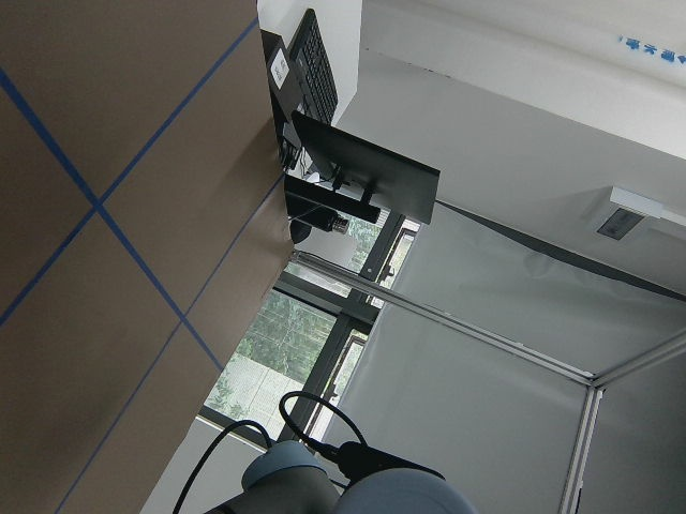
**Question:** Between the surface at [610, 316] and the surface at [183, 428], which is nearer the lens?
**Answer:** The surface at [183, 428].

**Question:** I need to know if the surface at [497, 291] is closer than 6.5m to the camera. Write 1 for yes and 0 for no.
**Answer:** 1

**Question:** Give me the depth of the surface at [322, 15]. Round it.
**Answer:** 1.2m.

**Question:** Is the camera closer to the surface at [614, 130] than to the surface at [508, 262]? Write 1 for yes and 0 for no.
**Answer:** 1

**Question:** How far off is the surface at [614, 130] from the surface at [183, 428]? Round it.
**Answer:** 2.1m.

